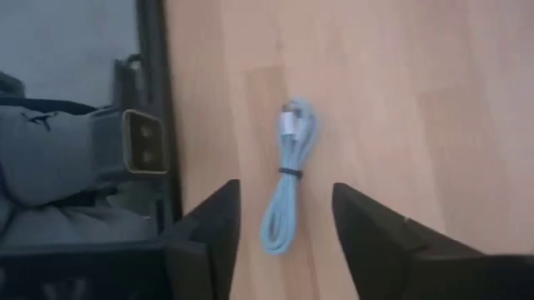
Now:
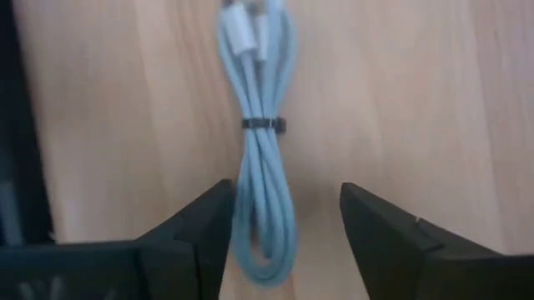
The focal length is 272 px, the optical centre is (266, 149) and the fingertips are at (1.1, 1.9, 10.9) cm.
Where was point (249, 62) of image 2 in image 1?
[288, 140]
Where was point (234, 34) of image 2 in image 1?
[282, 126]
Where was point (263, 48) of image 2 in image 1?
[297, 134]
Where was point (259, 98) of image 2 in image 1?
[289, 159]
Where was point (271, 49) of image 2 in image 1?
[302, 135]
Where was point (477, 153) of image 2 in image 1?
[426, 189]
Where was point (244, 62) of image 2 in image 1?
[286, 140]
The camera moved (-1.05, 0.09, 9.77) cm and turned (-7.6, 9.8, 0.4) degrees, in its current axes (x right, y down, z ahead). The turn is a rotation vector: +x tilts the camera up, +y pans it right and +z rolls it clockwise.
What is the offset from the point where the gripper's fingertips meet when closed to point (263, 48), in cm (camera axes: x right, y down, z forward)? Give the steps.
In image 1: (297, 134)
Lens distortion: small
Without the rotation = (297, 134) rotated by (7.6, -9.8, -0.4) degrees = (250, 97)
Disparity in y = 97 - 48 = 49 px
Pixels from centre = 97 - 149 = -52 px
Depth = (focal length × move down - pixels from centre × move ahead) / disparity = (272 × 0.09 - (-52) × 9.77) / 49 = (24.48 - (-508.04)) / 49 = 532.52 / 49 = 10.9 cm
Right of the camera = (x - centre x) × depth / focal length = (263 - 266) × 10.9 / 272 = -0.1 cm
Down from the camera = (y - centre y) × depth / focal length = (48 - 149) × 10.9 / 272 = -4.0 cm
Offset = (right, down, depth) - fingertips = (-0.1, -4.0, 10.9) - (1.1, 1.9, 10.9) = (-1.2, -5.9, 0.0) cm
Would the fingertips close on that exact spot? no
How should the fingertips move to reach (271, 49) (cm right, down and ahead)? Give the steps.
In image 1: (302, 135)
Lens distortion: small
Without the rotation = (302, 135) rotated by (7.6, -9.8, -0.4) degrees = (255, 98)
Disparity in y = 98 - 49 = 49 px
Pixels from centre = 98 - 149 = -51 px
Depth = (focal length × move down - pixels from centre × move ahead) / disparity = (272 × 0.09 - (-51) × 9.77) / 49 = (24.48 - (-498.27)) / 49 = 522.75 / 49 = 10.7 cm
Right of the camera = (x - centre x) × depth / focal length = (271 - 266) × 10.7 / 272 = 0.2 cm
Down from the camera = (y - centre y) × depth / focal length = (49 - 149) × 10.7 / 272 = -3.9 cm
Offset = (right, down, depth) - fingertips = (0.2, -3.9, 10.7) - (1.1, 1.9, 10.9) = (-0.9, -5.8, -0.2) cm
Would the fingertips close on that exact spot? no
